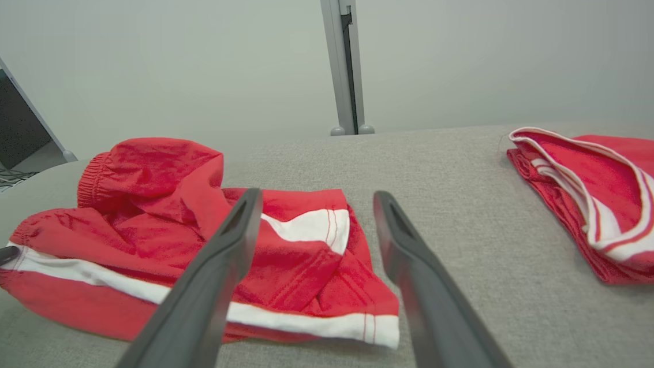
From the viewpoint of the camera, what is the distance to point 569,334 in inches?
6.11

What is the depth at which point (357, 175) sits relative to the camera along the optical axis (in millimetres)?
309

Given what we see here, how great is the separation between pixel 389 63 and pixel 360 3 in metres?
0.128

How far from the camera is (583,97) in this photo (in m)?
0.559

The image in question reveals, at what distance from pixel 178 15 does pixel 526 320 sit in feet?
2.541

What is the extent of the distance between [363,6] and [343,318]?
1.862ft

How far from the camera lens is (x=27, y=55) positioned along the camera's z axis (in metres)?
0.732

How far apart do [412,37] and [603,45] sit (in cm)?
34.7

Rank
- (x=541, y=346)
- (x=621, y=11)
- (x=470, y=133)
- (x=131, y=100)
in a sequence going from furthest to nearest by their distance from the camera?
1. (x=131, y=100)
2. (x=621, y=11)
3. (x=470, y=133)
4. (x=541, y=346)

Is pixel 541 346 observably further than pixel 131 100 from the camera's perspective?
No

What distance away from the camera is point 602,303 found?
0.165m

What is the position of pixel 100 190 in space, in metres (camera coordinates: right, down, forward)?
(-0.216, 0.007, 0.258)

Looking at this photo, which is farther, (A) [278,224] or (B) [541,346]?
(A) [278,224]

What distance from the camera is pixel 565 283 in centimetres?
17.8

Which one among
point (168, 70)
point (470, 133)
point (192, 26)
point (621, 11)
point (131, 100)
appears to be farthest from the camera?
point (131, 100)

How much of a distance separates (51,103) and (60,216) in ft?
2.949

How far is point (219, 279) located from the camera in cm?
7.0

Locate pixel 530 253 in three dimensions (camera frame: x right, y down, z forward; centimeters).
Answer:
(14.4, 4.9, 19.8)

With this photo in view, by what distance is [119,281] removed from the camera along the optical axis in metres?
0.206

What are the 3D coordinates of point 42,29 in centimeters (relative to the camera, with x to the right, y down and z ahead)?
(-74.4, -40.5, 67.6)

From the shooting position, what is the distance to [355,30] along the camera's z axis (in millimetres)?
567

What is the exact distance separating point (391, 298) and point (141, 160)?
0.254 meters

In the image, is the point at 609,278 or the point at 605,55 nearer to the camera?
the point at 609,278
